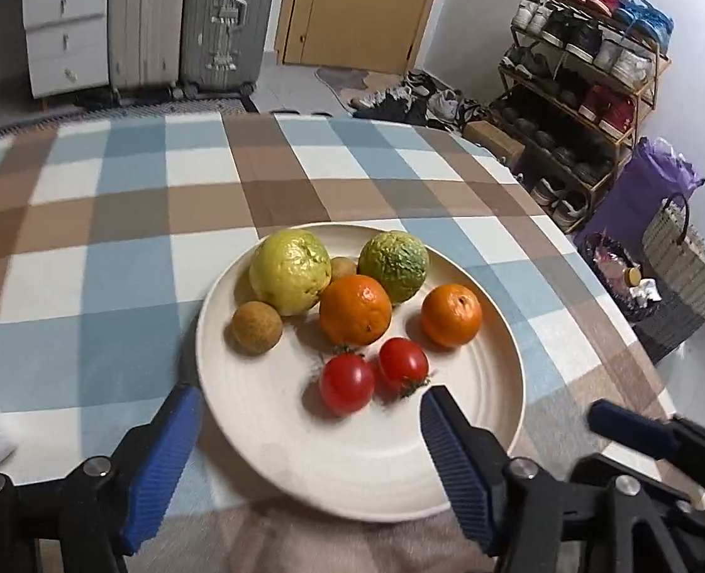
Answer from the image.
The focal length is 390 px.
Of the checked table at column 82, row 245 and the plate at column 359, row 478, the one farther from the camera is the checked table.
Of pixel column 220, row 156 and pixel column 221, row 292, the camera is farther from pixel column 220, row 156.
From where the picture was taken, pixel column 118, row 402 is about 0.17 m away.
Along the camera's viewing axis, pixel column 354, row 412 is 0.19 m out.
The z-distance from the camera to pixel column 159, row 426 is 0.09 m.
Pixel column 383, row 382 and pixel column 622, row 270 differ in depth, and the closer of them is pixel column 383, row 382.
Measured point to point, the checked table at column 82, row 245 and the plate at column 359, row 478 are 0.24 m apart.
